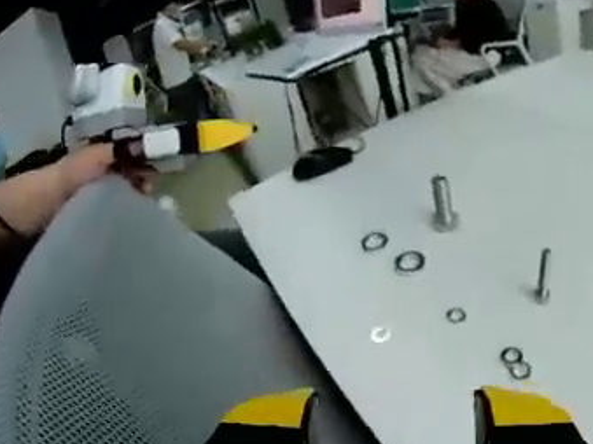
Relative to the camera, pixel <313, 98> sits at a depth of 281.0 centimeters.
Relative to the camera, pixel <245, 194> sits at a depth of 69.2 centimeters.
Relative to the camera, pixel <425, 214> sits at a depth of 45.2 centimeters.
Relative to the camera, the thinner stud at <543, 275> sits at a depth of 26.7 centimeters.
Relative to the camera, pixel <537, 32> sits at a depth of 268.0 centimeters.
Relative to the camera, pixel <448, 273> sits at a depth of 35.5 centimeters.
